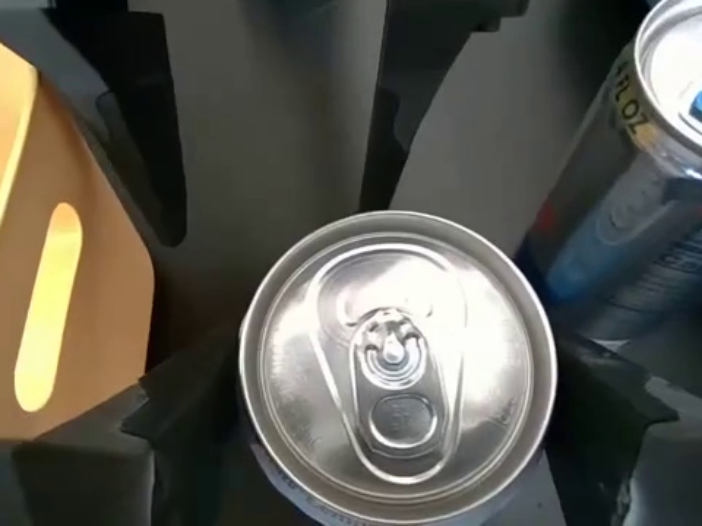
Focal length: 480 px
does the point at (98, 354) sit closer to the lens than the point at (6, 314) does Nope
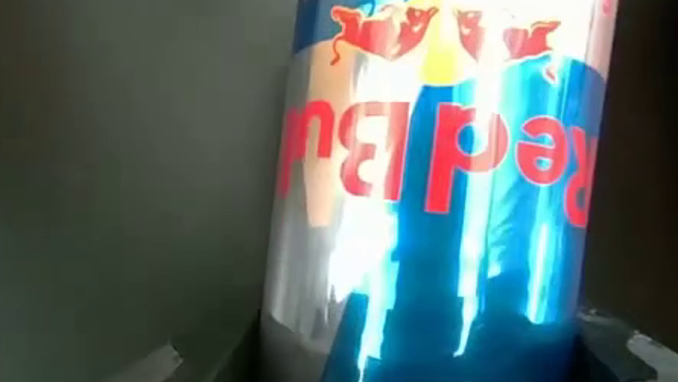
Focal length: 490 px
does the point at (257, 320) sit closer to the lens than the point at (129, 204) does Yep
